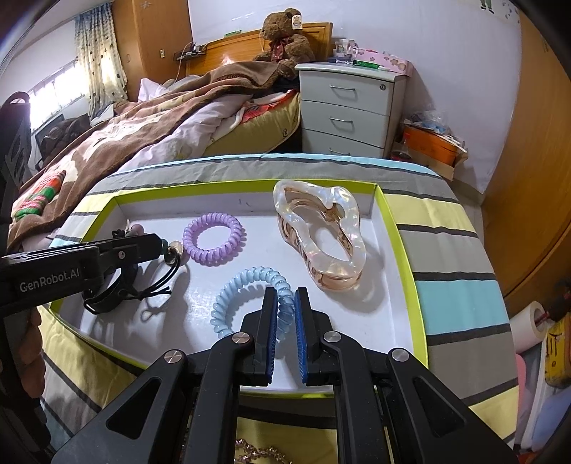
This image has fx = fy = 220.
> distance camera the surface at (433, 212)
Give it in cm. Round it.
19
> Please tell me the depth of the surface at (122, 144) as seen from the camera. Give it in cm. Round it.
54
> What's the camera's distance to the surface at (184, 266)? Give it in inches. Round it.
6
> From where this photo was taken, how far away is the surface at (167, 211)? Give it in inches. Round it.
8
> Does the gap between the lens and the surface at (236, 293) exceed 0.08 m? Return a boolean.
true
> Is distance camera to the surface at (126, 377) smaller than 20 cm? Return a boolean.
true
